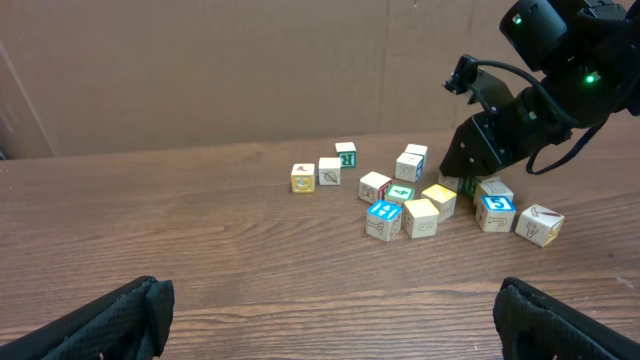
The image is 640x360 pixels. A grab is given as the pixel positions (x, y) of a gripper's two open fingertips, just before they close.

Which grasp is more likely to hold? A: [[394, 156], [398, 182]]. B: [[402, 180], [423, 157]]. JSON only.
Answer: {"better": "B", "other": "slips"}

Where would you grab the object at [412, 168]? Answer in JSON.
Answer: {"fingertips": [[394, 166], [429, 172]]}

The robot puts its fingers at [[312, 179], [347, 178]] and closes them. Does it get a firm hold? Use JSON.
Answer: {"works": false, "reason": "blocked"}

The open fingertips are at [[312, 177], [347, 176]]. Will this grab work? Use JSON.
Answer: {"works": false, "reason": "blocked"}

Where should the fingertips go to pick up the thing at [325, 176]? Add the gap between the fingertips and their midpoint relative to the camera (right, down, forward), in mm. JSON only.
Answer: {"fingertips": [[313, 168], [353, 184]], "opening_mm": 78, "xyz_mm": [17, -8, 481]}

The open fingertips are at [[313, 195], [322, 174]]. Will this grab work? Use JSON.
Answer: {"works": false, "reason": "blocked"}

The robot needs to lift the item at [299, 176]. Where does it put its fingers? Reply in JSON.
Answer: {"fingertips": [[285, 184], [322, 183]]}

